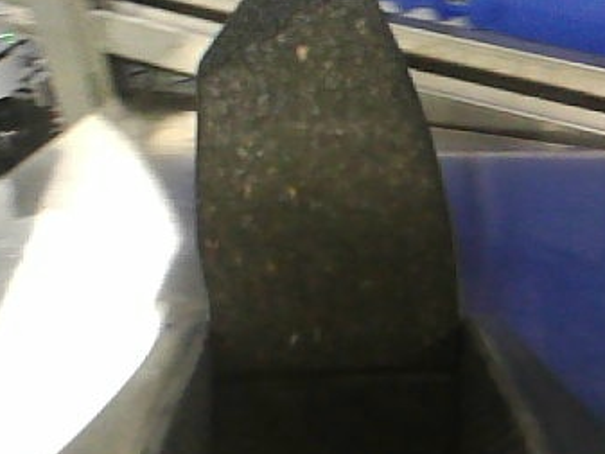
what is distance of the spot at pixel (526, 0) to the camera
Use millimetres. Just the number.
701
What is the depth value of the spot at pixel (306, 390), in millimetres? Just the number.
114
Give me the depth of the spot at pixel (142, 74). Use millimetres. Just the number.
815
Work out how far the spot at pixel (65, 365) is from the camera's viewpoint. Use millimetres. Just the number.
499
Kindly provide the distance between the spot at pixel (0, 112) and the spot at pixel (65, 365). Use millimetres. Just the number.
1954
Estimate depth: the spot at pixel (422, 164). Use millimetres. Just the number.
111
